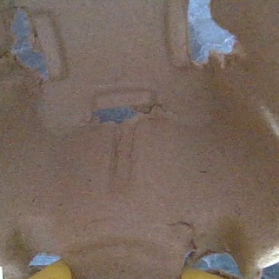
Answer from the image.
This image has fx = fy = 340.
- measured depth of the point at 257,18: 0.07 m.
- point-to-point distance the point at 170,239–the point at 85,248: 0.02 m.
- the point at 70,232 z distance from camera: 0.09 m.
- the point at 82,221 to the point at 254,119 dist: 0.05 m.
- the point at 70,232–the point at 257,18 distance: 0.07 m.
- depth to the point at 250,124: 0.09 m.
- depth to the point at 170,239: 0.09 m.
